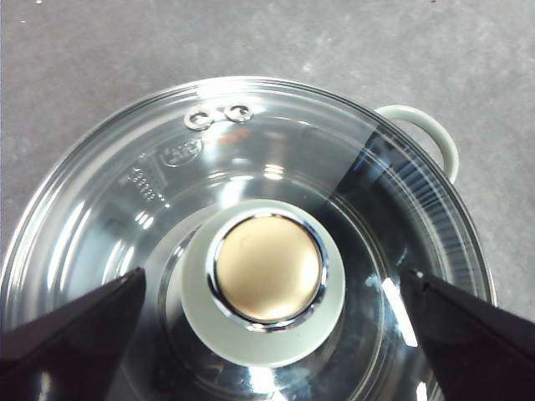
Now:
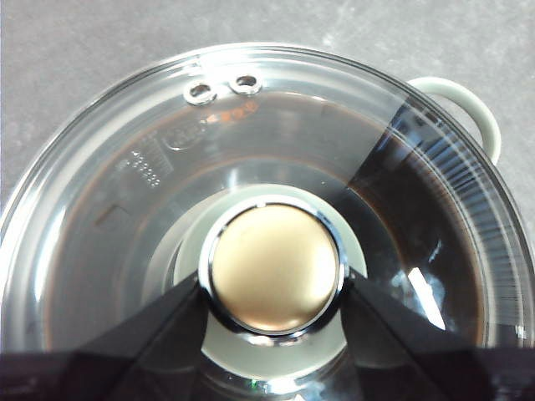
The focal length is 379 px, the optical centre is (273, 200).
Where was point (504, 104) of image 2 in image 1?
[465, 127]
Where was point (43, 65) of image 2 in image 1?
[39, 84]
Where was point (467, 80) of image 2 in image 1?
[432, 105]
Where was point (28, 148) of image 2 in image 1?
[23, 162]
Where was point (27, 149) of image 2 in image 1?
[22, 163]
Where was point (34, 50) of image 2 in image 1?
[31, 70]
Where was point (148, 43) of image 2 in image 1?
[140, 66]
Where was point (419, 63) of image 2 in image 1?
[389, 90]
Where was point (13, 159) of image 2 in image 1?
[8, 172]
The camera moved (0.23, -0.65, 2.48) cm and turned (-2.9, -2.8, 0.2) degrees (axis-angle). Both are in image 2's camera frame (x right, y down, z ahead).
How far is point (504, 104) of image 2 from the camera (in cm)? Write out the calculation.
Match in image 1: (465, 127)
Lens distortion: small
Without the rotation = (465, 127) rotated by (2.9, 2.8, -0.2) degrees = (491, 104)
Parallax in x = 491 − 504 = -13 px
Pixels from centre = 491 − 273 = 218 px
Depth = (focal length × move right − pixels from centre × move ahead) / parallax = (379 × 0.23 − 218 × 2.48) / (-13) = (87.17 − 540.64) / (-13) = -453.47 / (-13) = 34.9 cm
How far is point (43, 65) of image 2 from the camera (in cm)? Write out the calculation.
Match in image 1: (39, 84)
Lens distortion: small
Without the rotation = (39, 84) rotated by (2.9, 2.8, -0.2) degrees = (60, 67)
Parallax in x = 60 − 43 = 17 px
Pixels from centre = 60 − 273 = -213 px
Depth = (focal length × move right − pixels from centre × move ahead) / parallax = (379 × 0.23 − (-213) × 2.48) / 17 = (87.17 − (-528.24)) / 17 = 615.41 / 17 = 36.2 cm
